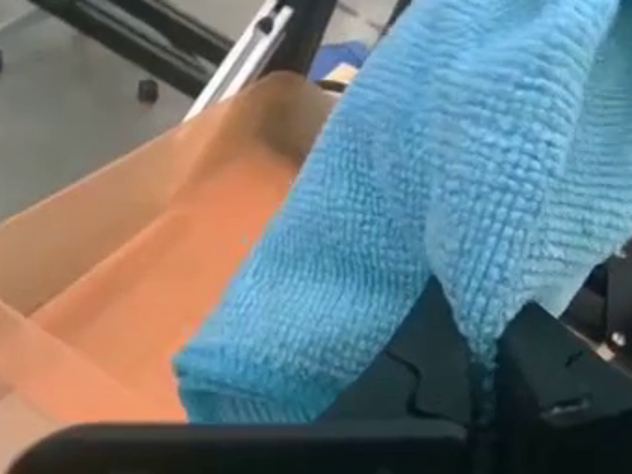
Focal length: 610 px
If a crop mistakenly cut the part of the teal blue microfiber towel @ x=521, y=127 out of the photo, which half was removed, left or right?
right
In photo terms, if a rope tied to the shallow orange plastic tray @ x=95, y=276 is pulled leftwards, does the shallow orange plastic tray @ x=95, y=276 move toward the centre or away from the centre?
away from the centre
